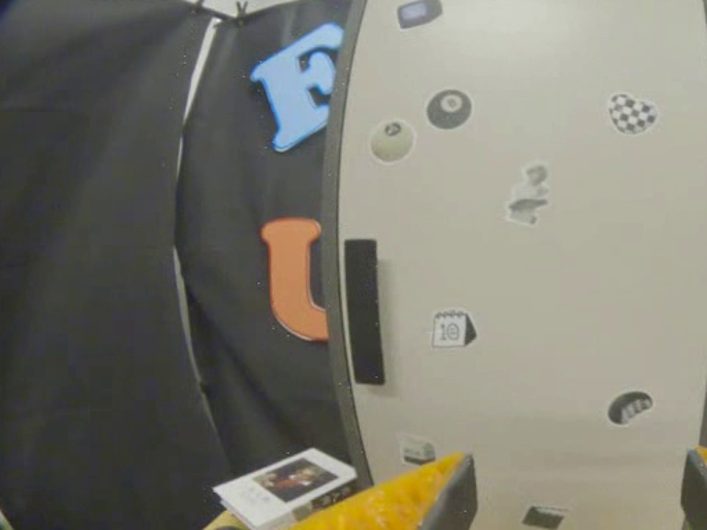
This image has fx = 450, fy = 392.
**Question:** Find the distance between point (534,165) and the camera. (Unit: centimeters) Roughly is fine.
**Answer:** 36

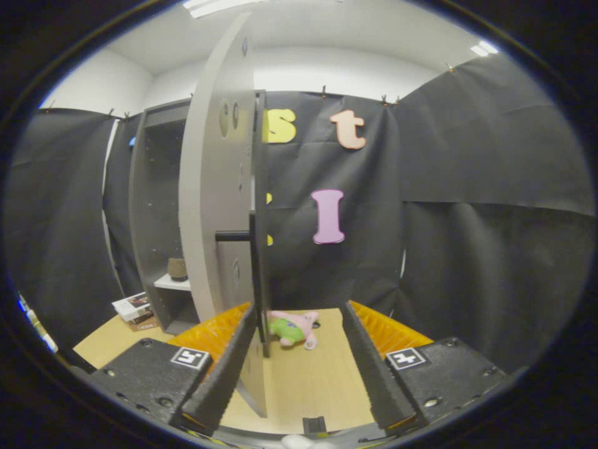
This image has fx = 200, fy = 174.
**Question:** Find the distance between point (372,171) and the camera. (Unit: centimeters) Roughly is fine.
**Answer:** 107

